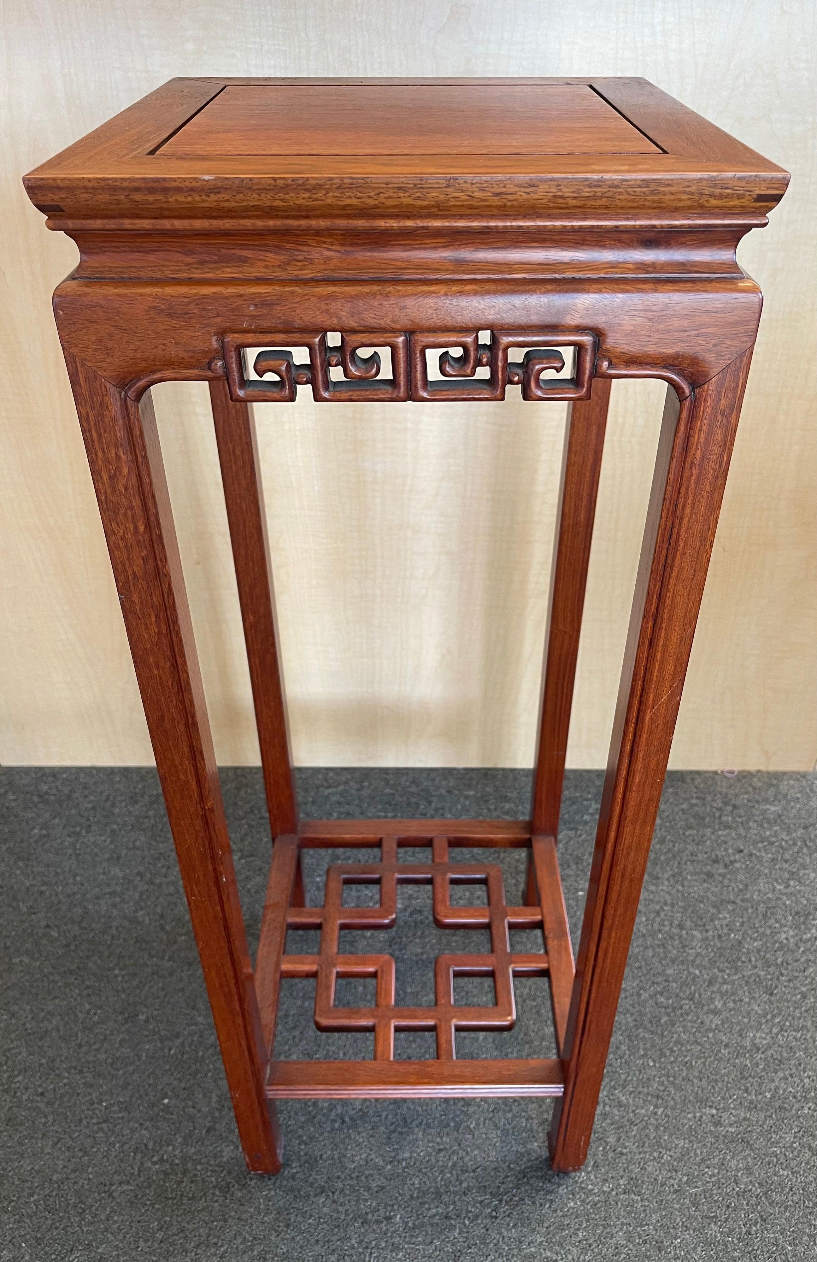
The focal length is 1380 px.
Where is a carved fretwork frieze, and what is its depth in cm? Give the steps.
Location: (410, 366)
Edges: (226, 369), (591, 364)
Size in the image = √((591 − 226)² + (369 − 364)²) = 365 px
Physical size ≈ 18.5 cm
Depth = focal length × physical size / size in the image = 1380 × 18.5 / 365 = 69.9 cm
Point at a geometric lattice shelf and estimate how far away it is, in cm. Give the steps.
Location: (382, 964)
Edges: (256, 970), (569, 949)
Size in the image = √((569 − 256)² + (970 − 949)²) = 314 px
Physical size ≈ 25.9 cm
Depth = focal length × physical size / size in the image = 1380 × 25.9 / 314 = 113.8 cm
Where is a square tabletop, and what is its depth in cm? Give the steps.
Location: (404, 154)
Edges: (25, 179), (776, 167)
Size in the image = √((776 − 25)² + (179 − 167)²) = 751 px
Physical size ≈ 37.7 cm
Depth = focal length × physical size / size in the image = 1380 × 37.7 / 751 = 69.3 cm
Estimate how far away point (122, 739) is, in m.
1.477
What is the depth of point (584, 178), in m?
0.645
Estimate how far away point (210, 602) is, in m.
1.356
